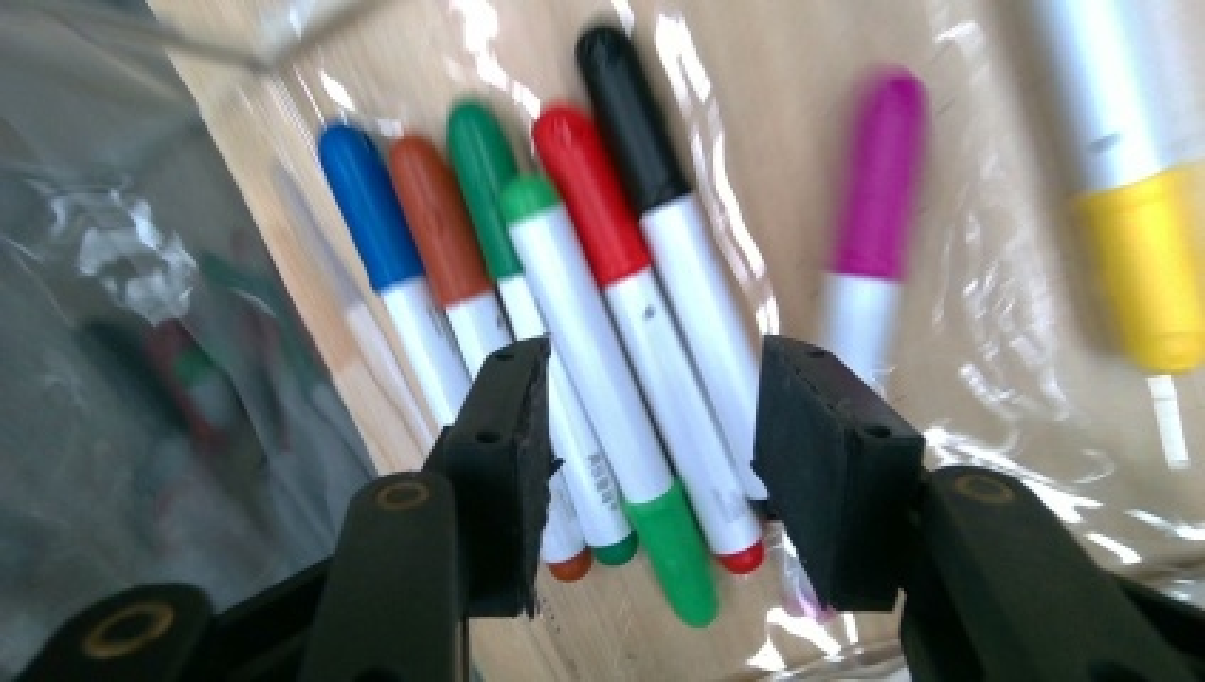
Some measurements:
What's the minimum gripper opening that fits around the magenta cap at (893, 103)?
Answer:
It's about 0.6 inches across.
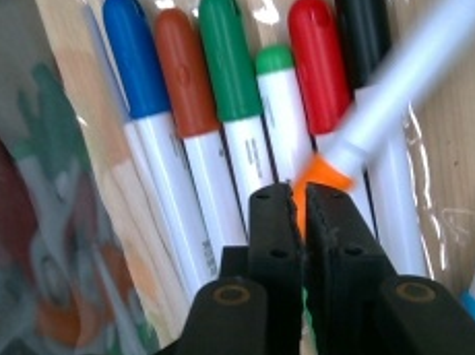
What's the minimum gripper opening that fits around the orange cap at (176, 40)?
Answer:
It's about 0.6 inches across.
